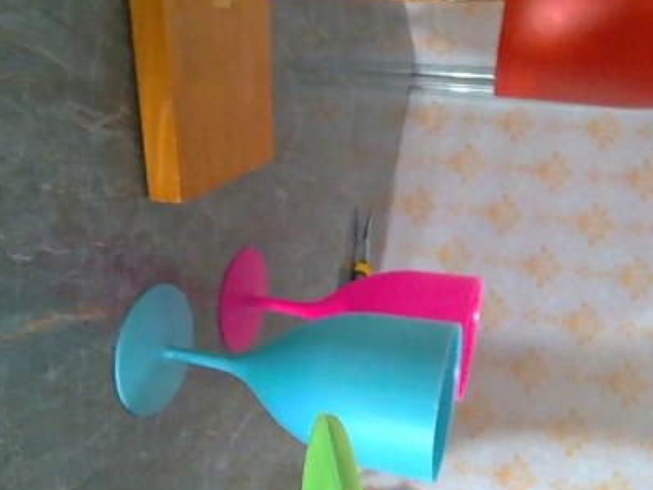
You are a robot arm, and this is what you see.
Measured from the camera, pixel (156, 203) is 13.8 in away.
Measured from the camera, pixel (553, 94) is 8.4 in away.
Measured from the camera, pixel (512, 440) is 31.4 in away.
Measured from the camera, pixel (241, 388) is 19.0 in away.
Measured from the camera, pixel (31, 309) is 10.7 in away.
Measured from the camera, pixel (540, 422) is 31.4 in away.
